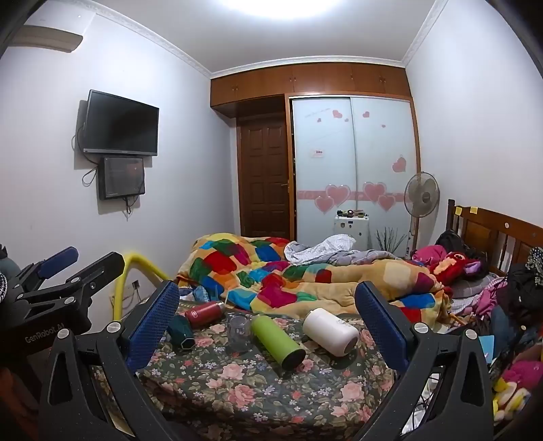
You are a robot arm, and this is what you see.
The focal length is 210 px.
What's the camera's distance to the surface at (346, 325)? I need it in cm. 43
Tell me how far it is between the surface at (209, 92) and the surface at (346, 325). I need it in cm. 296
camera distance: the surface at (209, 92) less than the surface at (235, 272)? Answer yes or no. no
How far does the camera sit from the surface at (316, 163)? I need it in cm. 227
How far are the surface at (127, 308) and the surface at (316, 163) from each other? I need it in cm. 236
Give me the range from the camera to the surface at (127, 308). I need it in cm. 130
